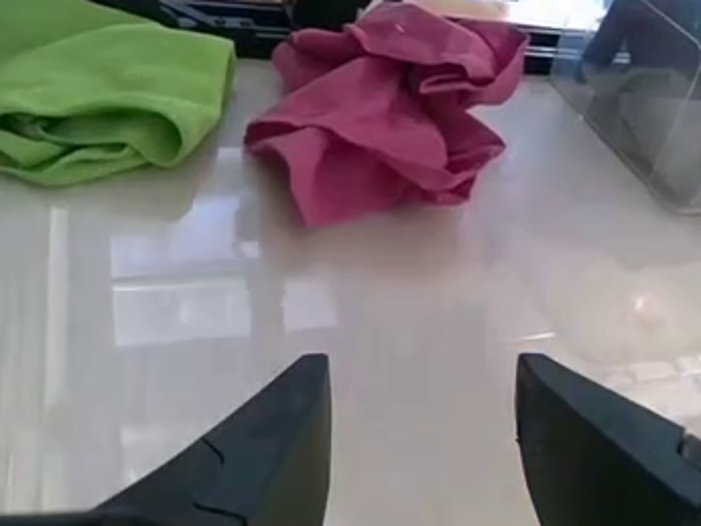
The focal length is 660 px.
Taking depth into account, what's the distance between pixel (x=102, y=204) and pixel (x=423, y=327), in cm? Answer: 19 centimetres
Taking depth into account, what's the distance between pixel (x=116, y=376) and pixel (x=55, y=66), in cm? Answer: 22 centimetres
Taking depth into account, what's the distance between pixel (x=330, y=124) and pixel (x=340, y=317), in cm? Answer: 11 centimetres
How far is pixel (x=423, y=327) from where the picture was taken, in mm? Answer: 348 millimetres
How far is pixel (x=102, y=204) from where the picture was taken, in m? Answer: 0.37 metres
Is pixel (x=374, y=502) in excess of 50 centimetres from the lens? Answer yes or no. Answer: no
